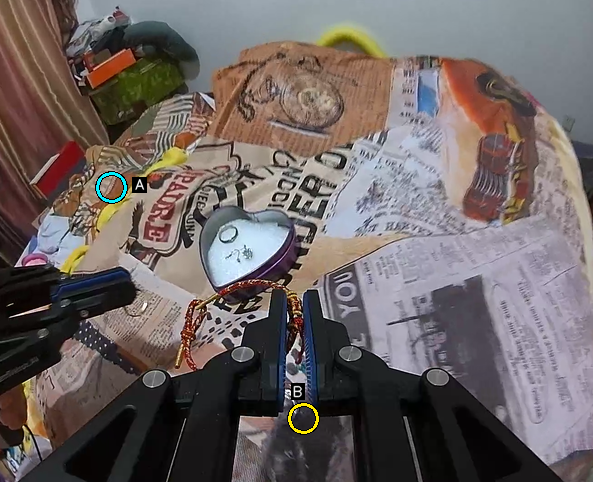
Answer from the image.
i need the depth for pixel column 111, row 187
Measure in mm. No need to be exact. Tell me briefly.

715 mm from the camera.

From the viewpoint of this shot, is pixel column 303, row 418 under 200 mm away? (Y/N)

Y.

